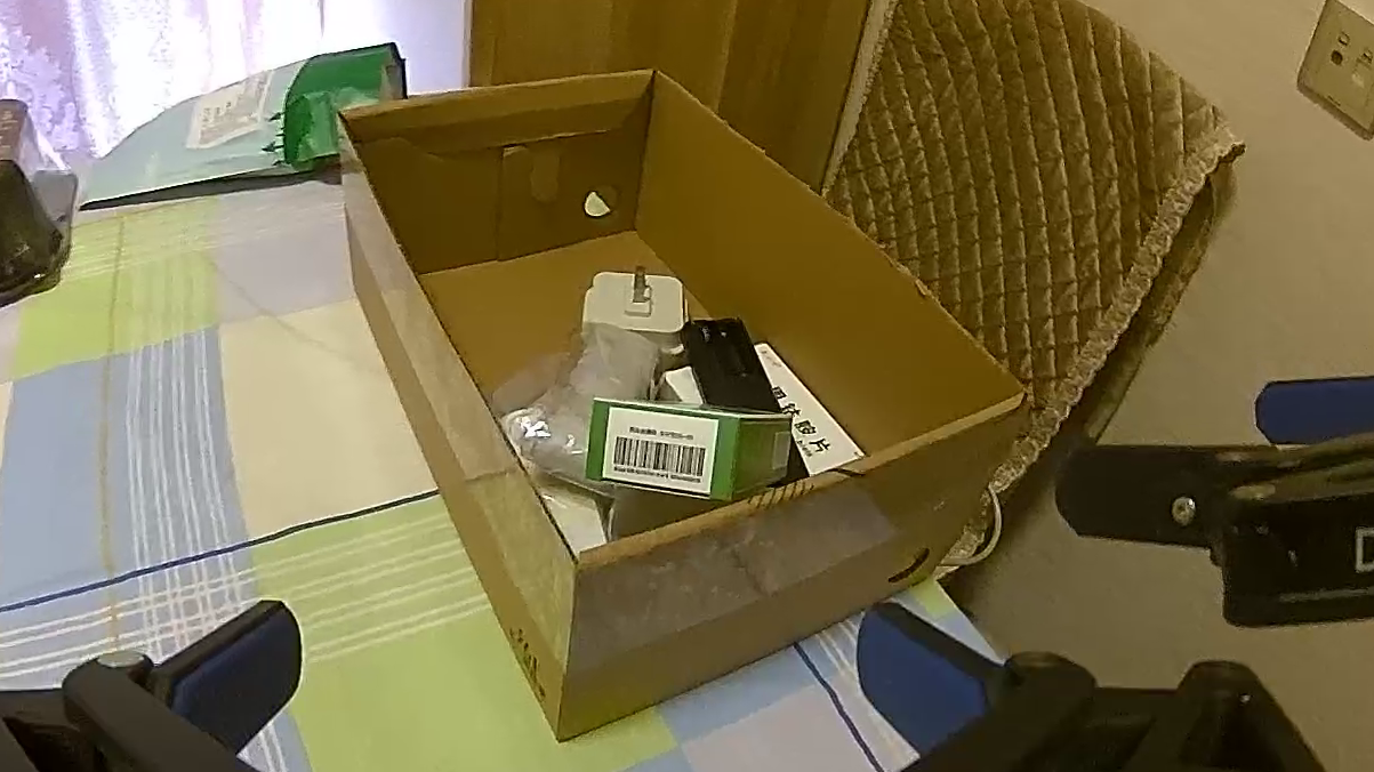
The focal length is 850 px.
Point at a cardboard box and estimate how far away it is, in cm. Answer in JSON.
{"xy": [489, 207], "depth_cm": 54.1}
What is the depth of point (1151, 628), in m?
0.742
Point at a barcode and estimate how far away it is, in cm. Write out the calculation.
Position in the image: (667, 459)
Opposite edges: (612, 453), (704, 464)
Size in the image = sqrt((704 - 612)^2 + (464 - 453)^2) = 93 px
Real size: about 3.4 cm
Distance = focal length * real size / size in the image = 850 * 3.4 / 93 = 31.1 cm
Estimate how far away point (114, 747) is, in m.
0.072
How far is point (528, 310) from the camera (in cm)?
53.6
